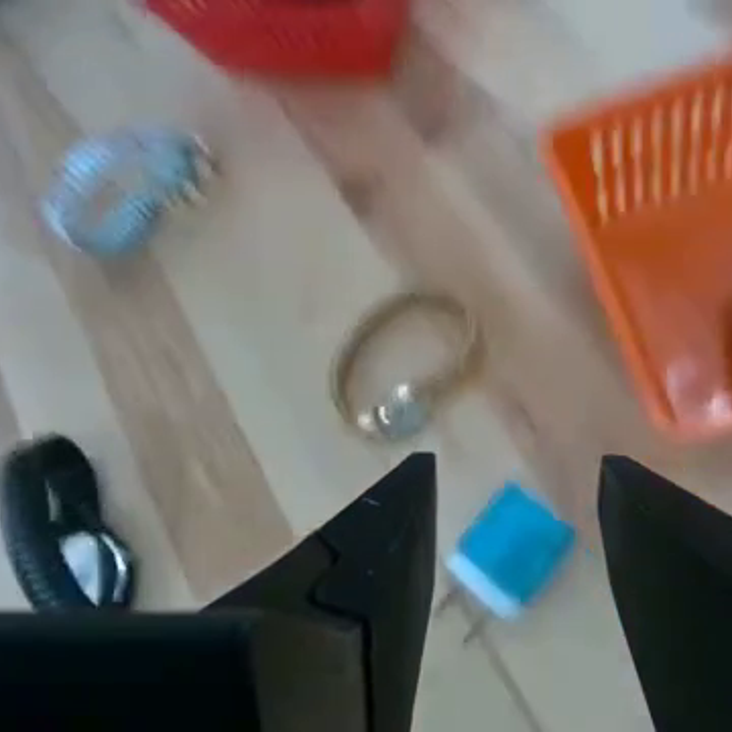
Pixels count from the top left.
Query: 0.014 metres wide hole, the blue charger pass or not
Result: No
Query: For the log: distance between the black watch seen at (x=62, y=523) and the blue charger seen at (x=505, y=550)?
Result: 0.175 metres
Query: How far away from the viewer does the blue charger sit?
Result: Approximately 0.202 metres.
